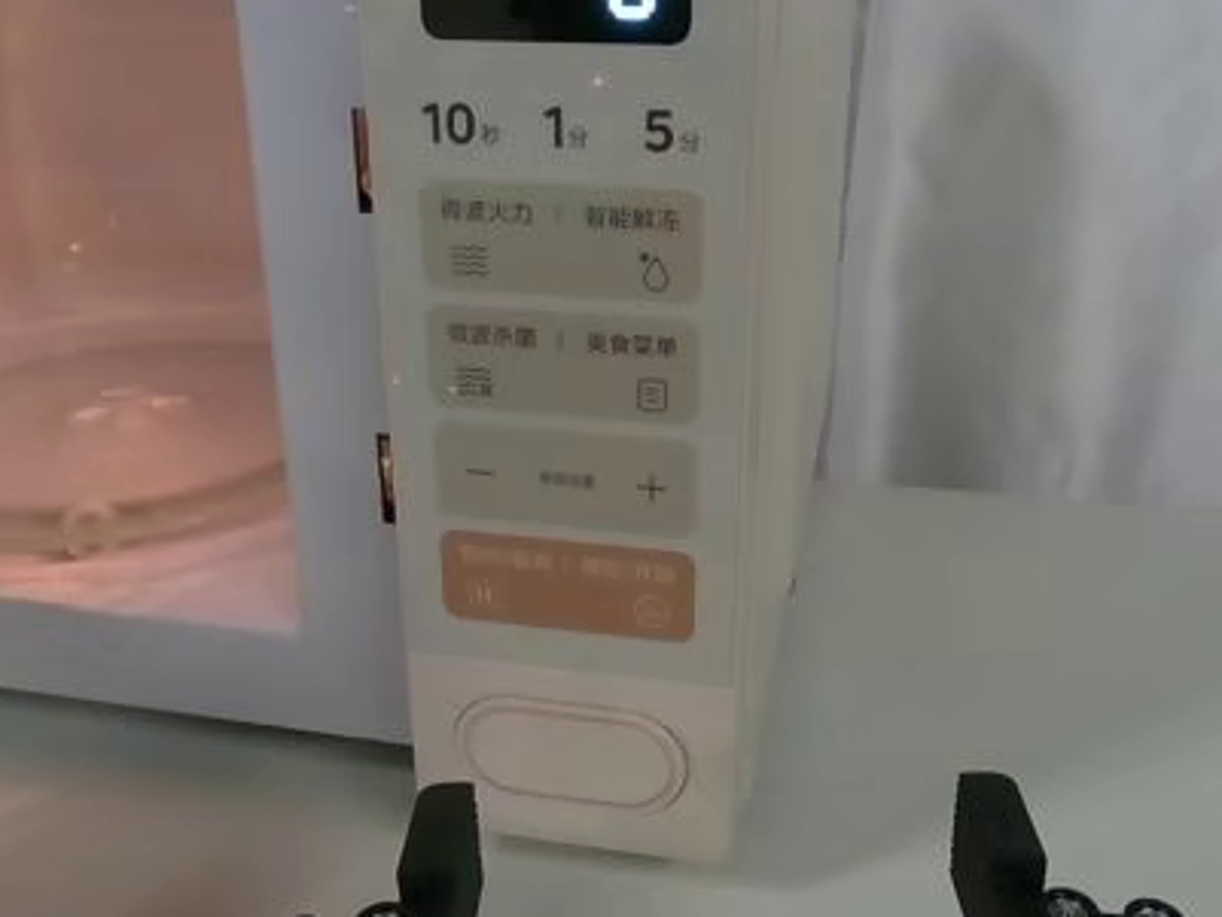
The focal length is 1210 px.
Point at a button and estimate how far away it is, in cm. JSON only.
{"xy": [543, 750], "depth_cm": 29.2}
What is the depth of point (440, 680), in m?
0.289
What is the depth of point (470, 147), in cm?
23.9
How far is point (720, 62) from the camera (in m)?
0.225
